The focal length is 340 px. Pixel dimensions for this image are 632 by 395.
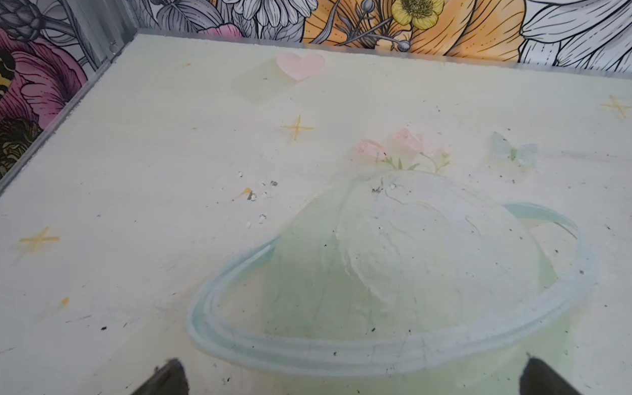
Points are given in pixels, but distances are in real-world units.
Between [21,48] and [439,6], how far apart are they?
16.66 inches

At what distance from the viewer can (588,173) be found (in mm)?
268

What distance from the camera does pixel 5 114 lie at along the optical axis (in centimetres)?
34.9

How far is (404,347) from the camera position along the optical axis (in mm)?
200

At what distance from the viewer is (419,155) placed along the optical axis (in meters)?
0.29

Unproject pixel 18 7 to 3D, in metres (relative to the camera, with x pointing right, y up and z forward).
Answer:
(-0.273, 0.166, 0.350)

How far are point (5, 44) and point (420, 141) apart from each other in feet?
1.26

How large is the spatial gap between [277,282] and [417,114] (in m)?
0.20

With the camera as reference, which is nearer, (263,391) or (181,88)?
(263,391)

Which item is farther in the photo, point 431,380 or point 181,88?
point 181,88

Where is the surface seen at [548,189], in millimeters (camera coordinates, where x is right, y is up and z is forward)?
(194, 6, 261)

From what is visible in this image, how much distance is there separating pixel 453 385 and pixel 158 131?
0.30 meters

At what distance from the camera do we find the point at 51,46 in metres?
0.39

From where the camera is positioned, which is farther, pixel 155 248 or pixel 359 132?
pixel 359 132

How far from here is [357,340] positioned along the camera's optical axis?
0.673 ft

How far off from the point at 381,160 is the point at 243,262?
136 millimetres

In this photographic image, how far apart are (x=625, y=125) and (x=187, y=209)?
0.41 metres

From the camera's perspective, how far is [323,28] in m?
0.42

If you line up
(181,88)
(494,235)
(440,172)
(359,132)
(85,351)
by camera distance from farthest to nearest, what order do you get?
(181,88), (359,132), (440,172), (494,235), (85,351)

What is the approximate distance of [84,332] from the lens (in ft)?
0.72

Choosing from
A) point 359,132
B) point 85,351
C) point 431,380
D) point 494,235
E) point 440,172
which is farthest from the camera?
point 359,132

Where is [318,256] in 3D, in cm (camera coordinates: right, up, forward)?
(0.3, -3.8, 23.9)

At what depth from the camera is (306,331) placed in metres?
0.21
